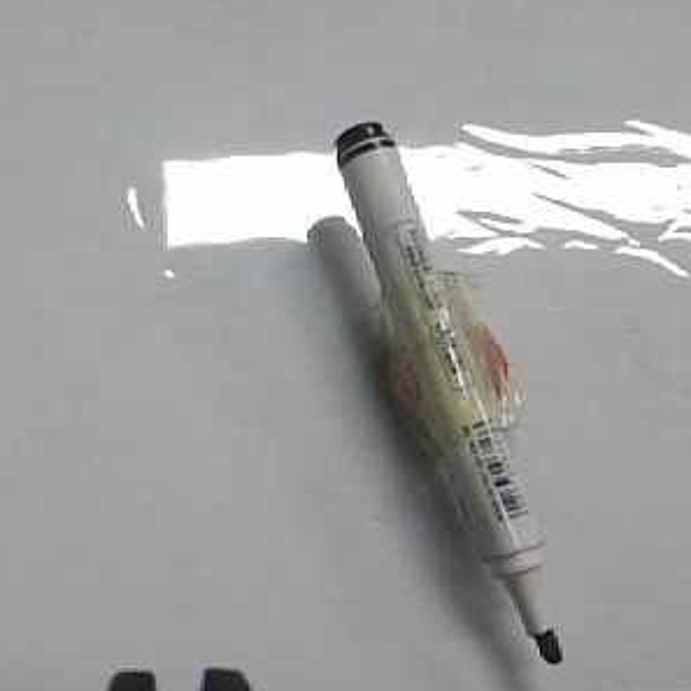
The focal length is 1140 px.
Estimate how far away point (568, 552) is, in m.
0.29
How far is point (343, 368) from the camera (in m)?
0.30
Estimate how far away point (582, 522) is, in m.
0.29
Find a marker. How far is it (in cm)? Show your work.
Position in the image: (415, 289)
Endpoints: (358, 124), (547, 662)
Apparent size = √((547 - 358)² + (662 - 124)²) = 570 px
True size ≈ 13.6 cm
Depth = focal length · true size / apparent size = 1140 · 13.6 / 570 = 27.2 cm
